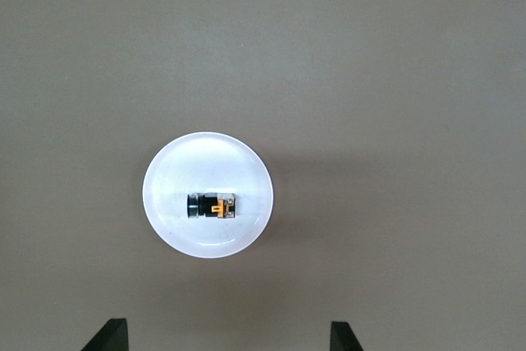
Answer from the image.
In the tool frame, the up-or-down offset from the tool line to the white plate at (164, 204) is 0.019 metres up.
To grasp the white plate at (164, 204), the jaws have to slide left.
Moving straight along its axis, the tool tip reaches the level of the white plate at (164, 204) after 0.355 metres.
